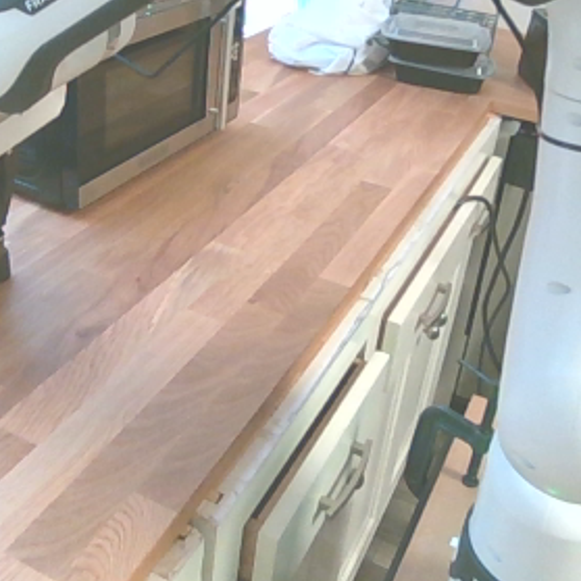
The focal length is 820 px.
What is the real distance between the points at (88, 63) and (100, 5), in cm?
11.7
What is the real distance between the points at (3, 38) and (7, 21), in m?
0.013
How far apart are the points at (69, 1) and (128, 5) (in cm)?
4.3
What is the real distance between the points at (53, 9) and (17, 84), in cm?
6.9
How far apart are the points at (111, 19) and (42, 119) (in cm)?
32.4
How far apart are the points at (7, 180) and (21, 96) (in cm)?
26.0
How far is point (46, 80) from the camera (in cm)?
61.8
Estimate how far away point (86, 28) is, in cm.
57.9
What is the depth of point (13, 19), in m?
0.590
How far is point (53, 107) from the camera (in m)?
0.876
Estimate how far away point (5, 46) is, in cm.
59.8
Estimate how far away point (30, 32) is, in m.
0.591
